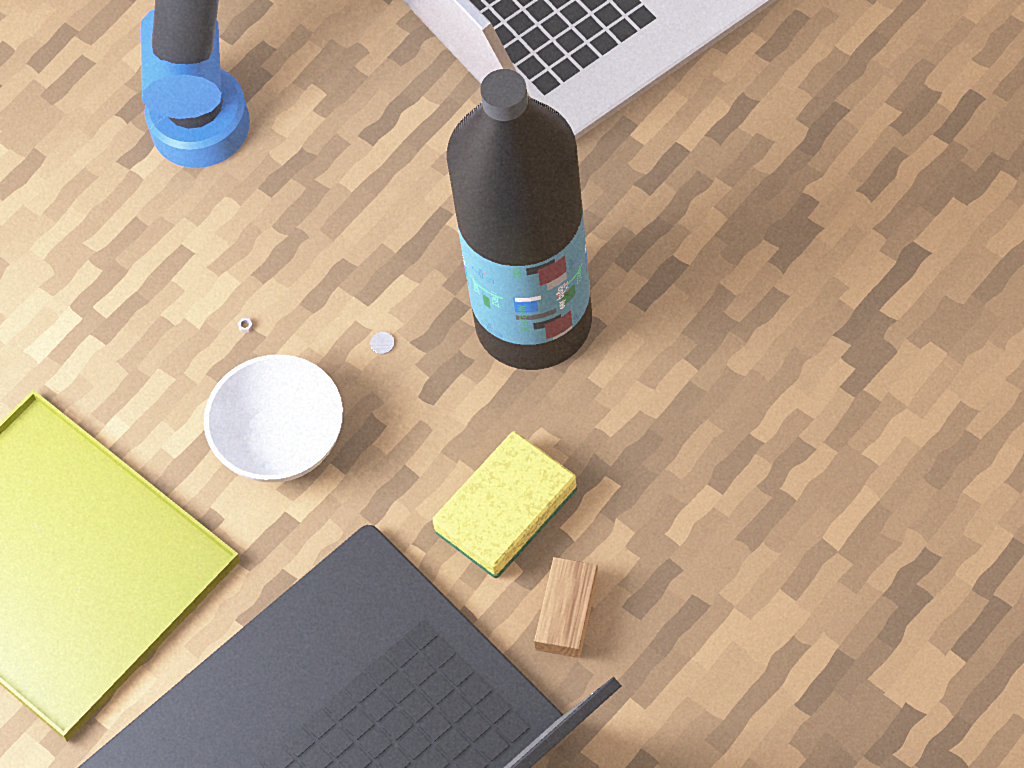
**How far does the camera sit from the bottle @ x=521, y=225?**
1.91 m

**From this vantage point, how far off is the tray @ x=87, y=566?**
2.05 m

**is the block @ x=566, y=607 closer than 1.1 m to the camera**
no

**Is the camera more than 0.99 m away from the coin @ x=382, y=343?**
yes

